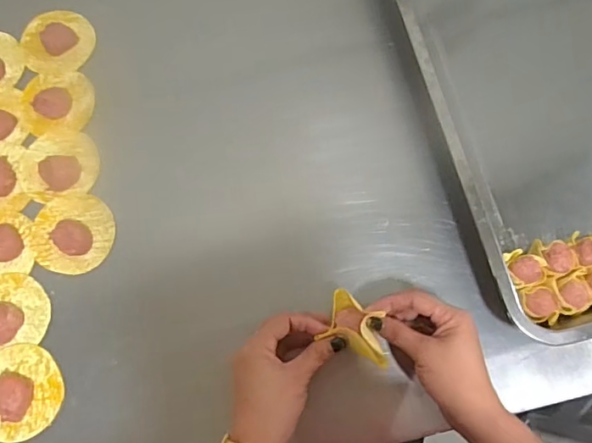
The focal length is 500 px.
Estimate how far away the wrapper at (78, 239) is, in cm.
50.2
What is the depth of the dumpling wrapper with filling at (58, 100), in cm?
54.4
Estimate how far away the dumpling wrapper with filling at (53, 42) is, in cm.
57.0
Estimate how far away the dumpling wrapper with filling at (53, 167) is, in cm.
52.6
